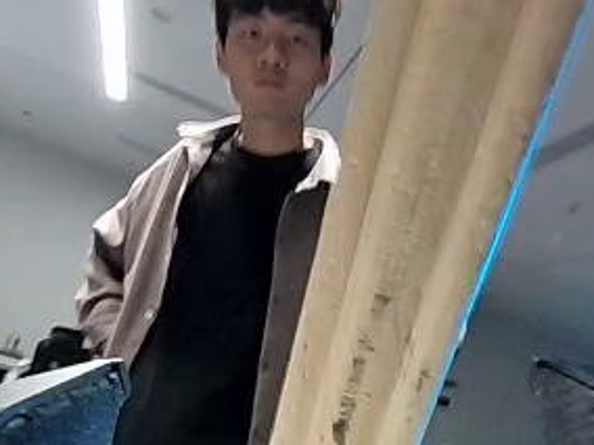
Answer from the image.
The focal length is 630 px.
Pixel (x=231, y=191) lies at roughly 106 centimetres from the camera.
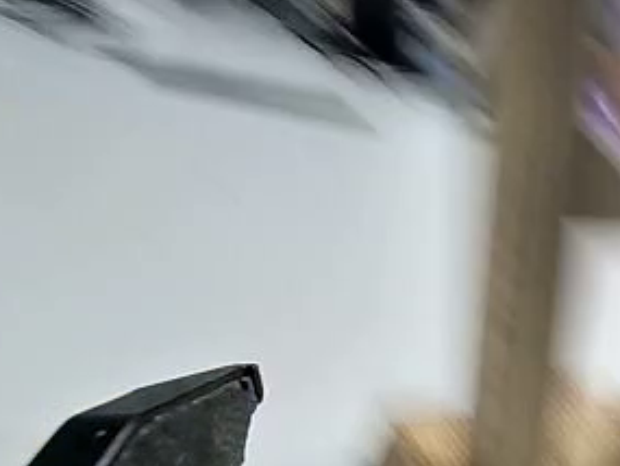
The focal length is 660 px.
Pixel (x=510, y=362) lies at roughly 18 centimetres from the camera.
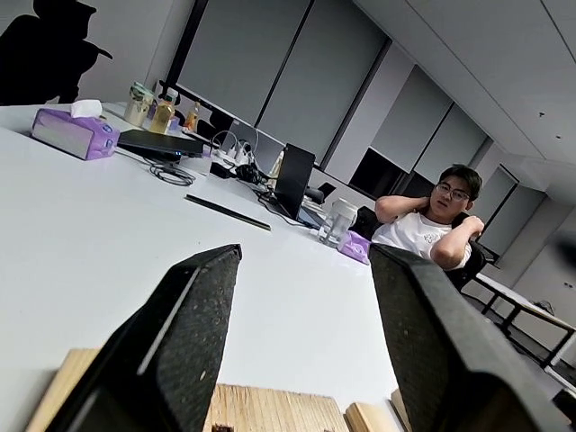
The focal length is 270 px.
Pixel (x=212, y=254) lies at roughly 9 centimetres from the camera.
